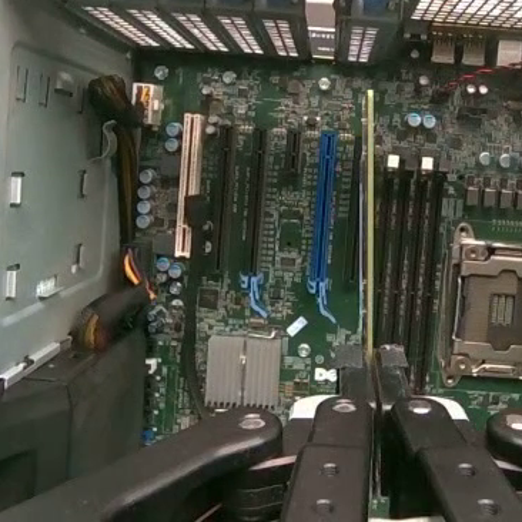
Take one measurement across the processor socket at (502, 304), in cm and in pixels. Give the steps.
True size ≈ 8.3 cm
Endpoints: (497, 376), (507, 244)
Apparent size = sqrt((507 - 497)^2 + (376 - 244)^2) = 132 px
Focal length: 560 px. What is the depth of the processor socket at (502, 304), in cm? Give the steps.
Depth = focal length * true size / apparent size = 560 * 8.3 / 132 = 35.2 cm
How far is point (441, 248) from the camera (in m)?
0.350
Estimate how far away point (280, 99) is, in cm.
34.7
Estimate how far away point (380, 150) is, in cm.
34.8
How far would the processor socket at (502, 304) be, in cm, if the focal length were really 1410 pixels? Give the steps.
Depth = focal length * true size / apparent size = 1410 * 8.3 / 132 = 88.7 cm
